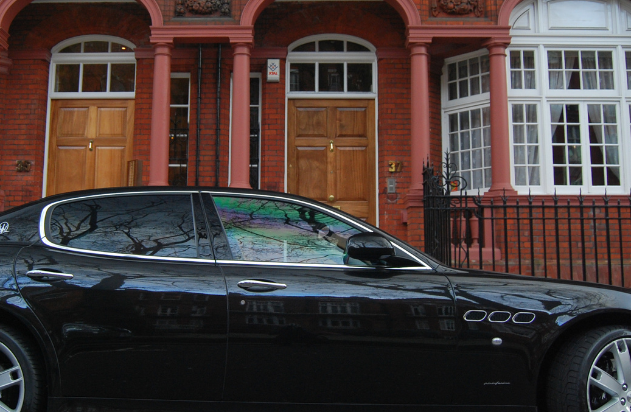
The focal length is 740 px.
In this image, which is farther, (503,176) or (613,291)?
(503,176)

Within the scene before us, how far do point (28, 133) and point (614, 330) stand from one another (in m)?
9.08

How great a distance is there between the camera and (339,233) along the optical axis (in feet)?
14.2

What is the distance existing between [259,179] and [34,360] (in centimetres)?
710

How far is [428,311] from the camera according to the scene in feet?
13.3

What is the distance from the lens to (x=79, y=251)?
4148 mm

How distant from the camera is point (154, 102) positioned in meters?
9.91

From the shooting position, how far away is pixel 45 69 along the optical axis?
11.1m

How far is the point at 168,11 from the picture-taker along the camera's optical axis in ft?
32.9

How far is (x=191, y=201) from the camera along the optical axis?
4.35 metres

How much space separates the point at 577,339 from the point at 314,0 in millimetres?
8042

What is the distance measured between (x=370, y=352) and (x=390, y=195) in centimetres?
694

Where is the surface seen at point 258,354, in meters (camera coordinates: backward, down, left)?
(-3.95, 0.78, 0.30)

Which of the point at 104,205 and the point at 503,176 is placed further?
the point at 503,176

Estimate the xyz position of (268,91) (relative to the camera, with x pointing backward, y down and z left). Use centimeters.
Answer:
(-1106, -172, 72)

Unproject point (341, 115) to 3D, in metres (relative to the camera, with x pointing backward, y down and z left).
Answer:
(-11.24, -1.38, -0.38)

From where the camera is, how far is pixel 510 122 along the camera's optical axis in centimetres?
1061

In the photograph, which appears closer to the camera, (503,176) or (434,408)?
(434,408)

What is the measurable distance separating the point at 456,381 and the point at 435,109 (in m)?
7.60

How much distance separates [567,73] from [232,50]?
4.83m

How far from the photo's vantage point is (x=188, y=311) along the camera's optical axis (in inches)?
156
